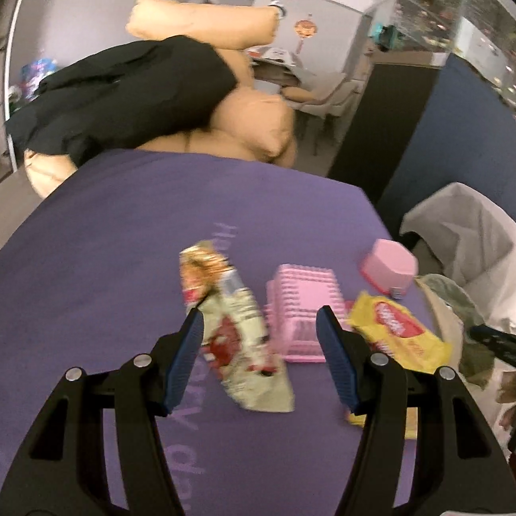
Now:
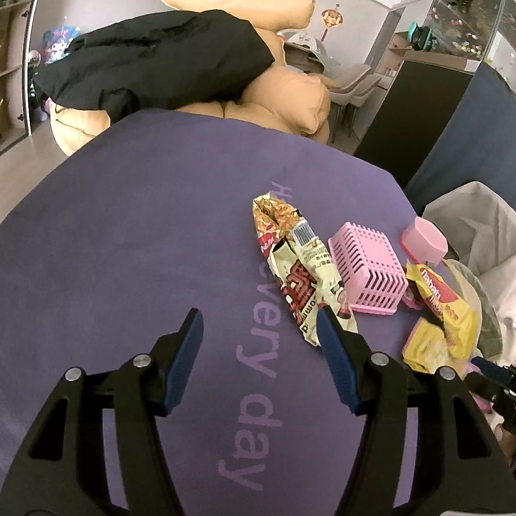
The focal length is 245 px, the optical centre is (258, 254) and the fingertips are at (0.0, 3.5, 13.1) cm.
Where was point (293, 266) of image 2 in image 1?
[220, 320]
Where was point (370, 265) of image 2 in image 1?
[300, 316]
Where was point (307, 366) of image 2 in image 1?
[231, 418]
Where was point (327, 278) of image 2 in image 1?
[251, 334]
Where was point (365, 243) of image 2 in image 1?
[302, 287]
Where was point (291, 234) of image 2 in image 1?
[218, 285]
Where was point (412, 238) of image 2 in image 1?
[373, 265]
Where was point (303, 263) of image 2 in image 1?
[229, 316]
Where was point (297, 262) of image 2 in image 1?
[223, 316]
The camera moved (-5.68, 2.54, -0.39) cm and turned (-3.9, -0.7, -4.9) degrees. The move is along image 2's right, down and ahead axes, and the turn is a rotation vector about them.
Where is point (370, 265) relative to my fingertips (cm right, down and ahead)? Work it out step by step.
Same point in image 1: (300, 316)
Lens distortion: too large to triangulate
Estimated depth ≈ 17.2 cm
Right of the camera ≈ 8.5 cm
Down from the camera ≈ 0.8 cm
Offset = (right, down, depth) - fingertips = (8.5, 0.8, 17.2) - (0.0, 3.5, 13.1) = (8.5, -2.7, 4.1) cm
If I closed now, would that point be between the fingertips? no
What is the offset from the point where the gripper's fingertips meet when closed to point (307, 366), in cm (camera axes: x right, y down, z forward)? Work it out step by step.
Same point in image 1: (231, 418)
Lens distortion: too large to triangulate
Estimated depth ≈ 14.7 cm
Right of the camera ≈ 3.3 cm
Down from the camera ≈ 7.3 cm
Offset = (right, down, depth) - fingertips = (3.3, 7.3, 14.7) - (0.0, 3.5, 13.1) = (3.3, 3.8, 1.6) cm
If I closed now, would that point be between the fingertips? no
